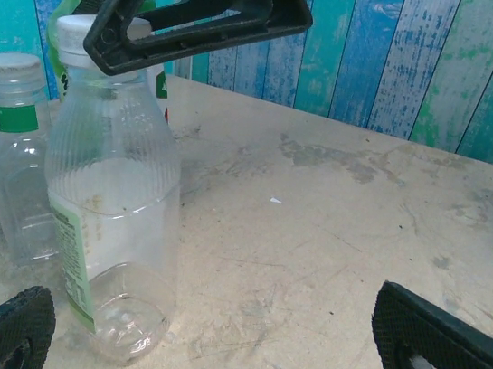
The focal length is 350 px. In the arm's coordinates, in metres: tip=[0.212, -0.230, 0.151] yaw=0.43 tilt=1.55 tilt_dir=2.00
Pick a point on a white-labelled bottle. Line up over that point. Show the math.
White-labelled bottle: at (162, 90)
Going straight down, the gripper lands: below the image
Offset right in the image: about -0.045 m
Offset up in the image: about 0.234 m
Image right, in the arm's axes = (cos(yaw), sin(yaw)) = (cos(0.43), sin(0.43)) = (0.909, 0.417)
Image up, in the arm's axes = (-sin(yaw), cos(yaw)) = (-0.417, 0.909)
Move = offset right * image right + offset up * image up = -0.045 * (0.909, 0.417) + 0.234 * (-0.417, 0.909) = (-0.138, 0.194) m
Target = tip + move = (0.212, -0.230) + (-0.138, 0.194) = (0.074, -0.036) m
Distance to move = sqrt((-0.138)^2 + 0.194^2) = 0.238 m
Lined up before the move (within 0.02 m)? 0.238 >= 0.02, so no
